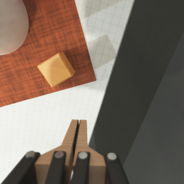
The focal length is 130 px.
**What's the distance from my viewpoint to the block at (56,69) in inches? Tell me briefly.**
The camera depth at the block at (56,69) is 6.2 inches.

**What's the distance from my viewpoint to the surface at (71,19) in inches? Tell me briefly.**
The camera depth at the surface at (71,19) is 6.7 inches.

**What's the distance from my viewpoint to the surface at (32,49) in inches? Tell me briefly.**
The camera depth at the surface at (32,49) is 7.1 inches.

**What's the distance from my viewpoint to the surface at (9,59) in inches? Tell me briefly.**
The camera depth at the surface at (9,59) is 7.2 inches.

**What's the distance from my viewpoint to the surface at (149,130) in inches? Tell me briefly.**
The camera depth at the surface at (149,130) is 11.0 inches.

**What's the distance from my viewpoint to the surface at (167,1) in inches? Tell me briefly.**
The camera depth at the surface at (167,1) is 13.3 inches.

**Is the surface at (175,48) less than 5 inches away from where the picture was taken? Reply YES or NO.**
NO.

